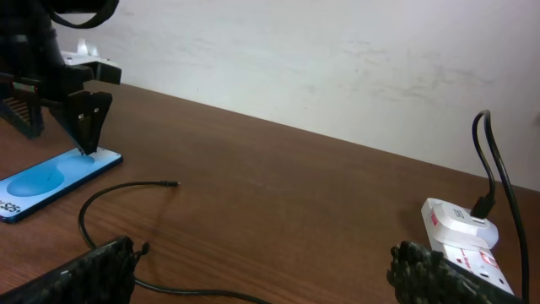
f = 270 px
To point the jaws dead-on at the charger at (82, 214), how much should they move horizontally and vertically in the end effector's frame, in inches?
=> left: 8.5 in / down: 5.0 in
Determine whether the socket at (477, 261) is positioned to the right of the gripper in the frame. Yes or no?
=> yes
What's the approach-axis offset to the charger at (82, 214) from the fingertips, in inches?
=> about 7.2 in
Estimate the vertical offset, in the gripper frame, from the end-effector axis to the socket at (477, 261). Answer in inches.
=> down: 6.9 in
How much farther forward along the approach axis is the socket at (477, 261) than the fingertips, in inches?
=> about 6.4 in
